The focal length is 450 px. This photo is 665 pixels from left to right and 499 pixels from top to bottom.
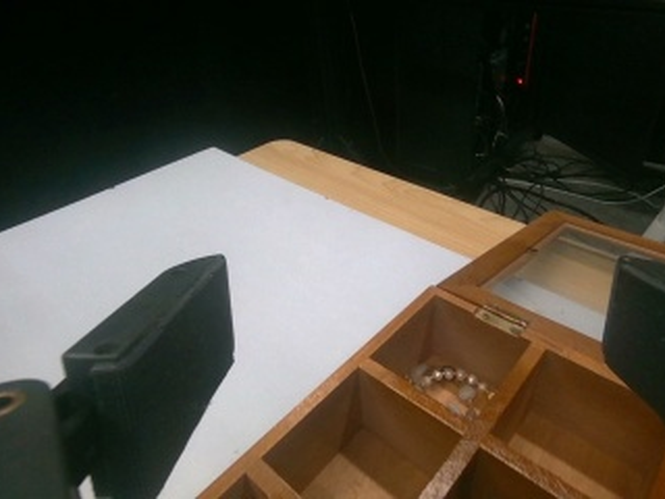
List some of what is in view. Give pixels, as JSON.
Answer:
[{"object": "beaded bracelet", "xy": [447, 379]}]

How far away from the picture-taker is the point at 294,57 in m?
1.430

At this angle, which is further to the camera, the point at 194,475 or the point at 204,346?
the point at 194,475

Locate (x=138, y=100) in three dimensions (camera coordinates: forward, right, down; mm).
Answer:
(1128, -468, -360)

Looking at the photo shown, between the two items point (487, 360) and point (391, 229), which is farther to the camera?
point (391, 229)

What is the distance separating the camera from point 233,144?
1369 millimetres

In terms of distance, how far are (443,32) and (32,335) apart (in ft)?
4.632

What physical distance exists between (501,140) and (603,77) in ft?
1.388

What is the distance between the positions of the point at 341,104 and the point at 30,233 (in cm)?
120.2

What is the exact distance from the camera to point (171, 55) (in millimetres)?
1151

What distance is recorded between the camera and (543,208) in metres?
1.607

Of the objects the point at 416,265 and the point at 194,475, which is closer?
the point at 194,475

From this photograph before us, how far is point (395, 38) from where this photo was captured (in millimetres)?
1437

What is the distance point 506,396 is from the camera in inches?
7.40

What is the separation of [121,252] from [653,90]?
5.186ft

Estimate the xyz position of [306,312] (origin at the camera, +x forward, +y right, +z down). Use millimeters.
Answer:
(315, -17, 44)

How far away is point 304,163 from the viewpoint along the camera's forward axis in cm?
55.7

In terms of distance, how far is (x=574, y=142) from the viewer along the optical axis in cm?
172.6
